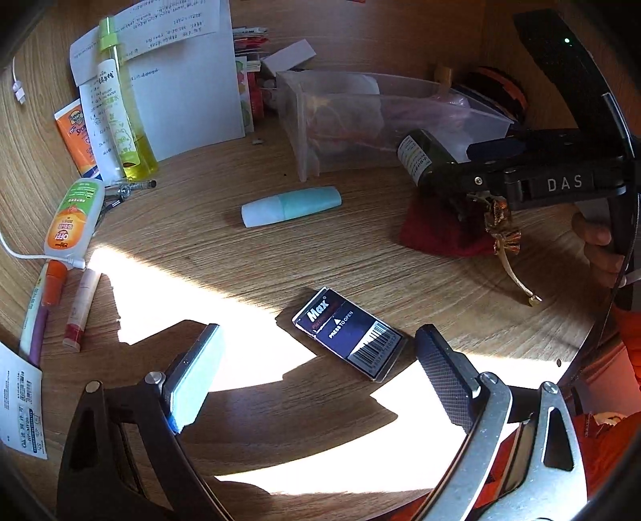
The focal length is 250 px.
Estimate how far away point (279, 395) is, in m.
0.099
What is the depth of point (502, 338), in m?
0.111
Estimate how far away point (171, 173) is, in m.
0.226
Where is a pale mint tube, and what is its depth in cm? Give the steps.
Pixel: (290, 205)
Opposite edges: (242, 216), (339, 194)
Span in the image = √((339 - 242)² + (216 - 194)²) = 99 px
Real span ≈ 7.1 cm
Depth = focal length × real span / span in the image = 250 × 7.1 / 99 = 17.9 cm
